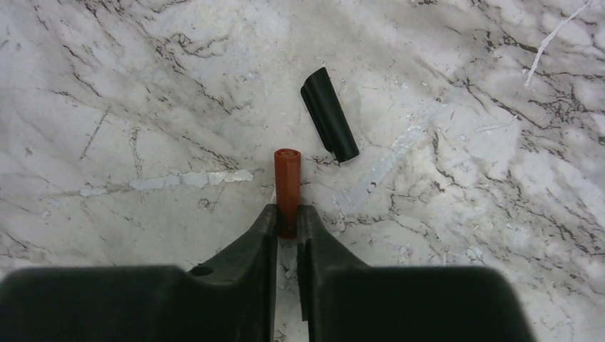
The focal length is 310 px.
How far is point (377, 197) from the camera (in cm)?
15.0
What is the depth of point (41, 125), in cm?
15.4
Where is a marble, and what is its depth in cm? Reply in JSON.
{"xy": [152, 85], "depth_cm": 14.8}
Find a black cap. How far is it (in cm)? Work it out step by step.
Pixel: (318, 92)
Endpoints: (311, 75), (345, 160)
Span in the image = √((345 − 311)² + (160 − 75)²) = 92 px
Real span ≈ 4.0 cm
Distance = focal length × real span / span in the image = 310 × 4.0 / 92 = 13.5 cm
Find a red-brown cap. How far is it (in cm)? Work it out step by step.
Pixel: (286, 156)
Endpoints: (276, 193), (300, 193)
Span in the image = 300 − 276 = 24 px
Real span ≈ 1.1 cm
Distance = focal length × real span / span in the image = 310 × 1.1 / 24 = 14.2 cm
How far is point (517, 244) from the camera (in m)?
0.150
